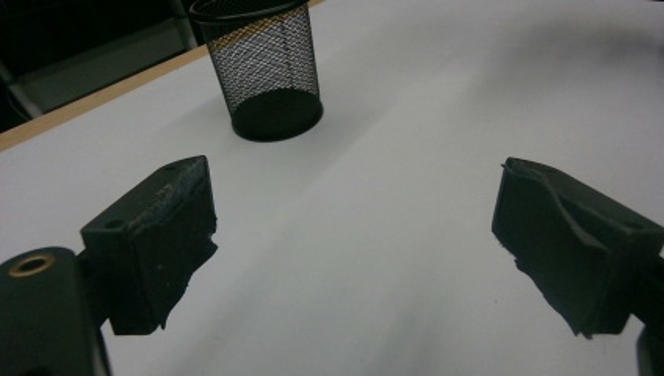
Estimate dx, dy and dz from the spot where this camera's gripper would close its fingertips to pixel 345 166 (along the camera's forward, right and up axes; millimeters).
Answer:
(140, 5, 11)

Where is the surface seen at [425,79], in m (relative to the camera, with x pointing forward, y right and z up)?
(0.337, 0.092, 0.108)

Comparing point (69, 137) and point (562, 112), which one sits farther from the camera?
point (69, 137)

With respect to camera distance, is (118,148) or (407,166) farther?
(118,148)

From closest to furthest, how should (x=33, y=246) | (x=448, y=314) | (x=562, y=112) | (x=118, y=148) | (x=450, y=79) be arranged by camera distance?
(x=448, y=314), (x=33, y=246), (x=562, y=112), (x=118, y=148), (x=450, y=79)

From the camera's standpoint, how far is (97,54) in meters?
1.466

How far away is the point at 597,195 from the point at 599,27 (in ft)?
1.464

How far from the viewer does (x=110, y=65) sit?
1.514 m

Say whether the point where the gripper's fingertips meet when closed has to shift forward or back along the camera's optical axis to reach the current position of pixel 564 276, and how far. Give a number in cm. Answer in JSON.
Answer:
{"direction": "back", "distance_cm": 3.4}

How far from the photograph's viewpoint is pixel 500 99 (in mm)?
295

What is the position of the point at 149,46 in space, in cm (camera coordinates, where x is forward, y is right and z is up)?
(161.8, -87.4, 68.1)

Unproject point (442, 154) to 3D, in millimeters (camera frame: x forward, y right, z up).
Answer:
(248, 80, 25)

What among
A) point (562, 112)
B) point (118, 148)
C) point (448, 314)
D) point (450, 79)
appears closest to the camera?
point (448, 314)

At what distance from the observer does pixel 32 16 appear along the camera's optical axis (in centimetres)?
127.9

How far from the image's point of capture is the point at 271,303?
172 millimetres

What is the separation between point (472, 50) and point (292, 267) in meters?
0.323

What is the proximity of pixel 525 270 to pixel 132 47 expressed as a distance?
6.222 ft

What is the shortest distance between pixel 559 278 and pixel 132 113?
15.27 inches

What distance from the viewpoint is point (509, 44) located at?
37.9 centimetres

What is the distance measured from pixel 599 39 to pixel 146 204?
47.1cm

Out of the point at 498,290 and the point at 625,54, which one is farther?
the point at 625,54

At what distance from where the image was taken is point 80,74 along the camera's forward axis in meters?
1.436

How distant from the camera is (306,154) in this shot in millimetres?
264

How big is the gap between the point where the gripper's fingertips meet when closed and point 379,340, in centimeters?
8.8

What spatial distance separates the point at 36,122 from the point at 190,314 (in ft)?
1.226

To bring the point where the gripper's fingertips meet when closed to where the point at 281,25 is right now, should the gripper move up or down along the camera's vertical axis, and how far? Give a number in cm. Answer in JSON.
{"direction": "up", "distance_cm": 10.5}

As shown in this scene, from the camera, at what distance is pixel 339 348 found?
152mm
